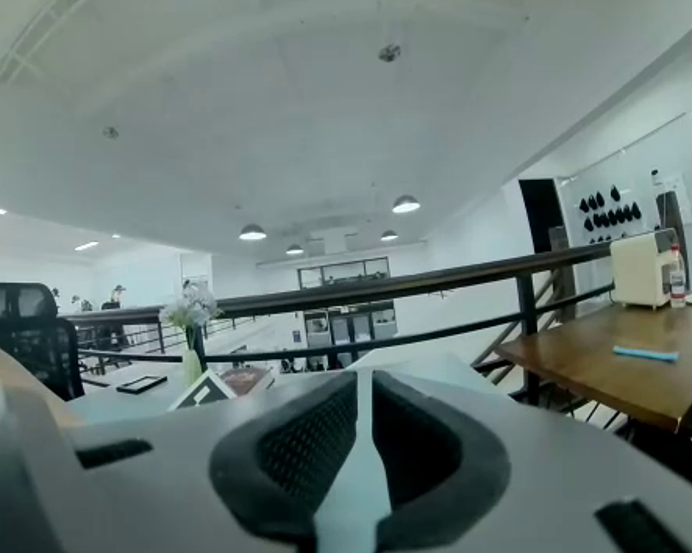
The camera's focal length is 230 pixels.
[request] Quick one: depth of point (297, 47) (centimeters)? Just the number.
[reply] 181.9
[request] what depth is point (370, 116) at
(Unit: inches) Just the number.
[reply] 116.6
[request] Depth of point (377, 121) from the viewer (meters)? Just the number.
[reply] 3.061
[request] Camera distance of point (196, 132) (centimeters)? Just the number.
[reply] 262.0
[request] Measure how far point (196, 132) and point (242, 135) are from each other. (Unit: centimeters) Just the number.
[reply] 65.7
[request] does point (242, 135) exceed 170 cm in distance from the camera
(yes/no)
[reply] Yes
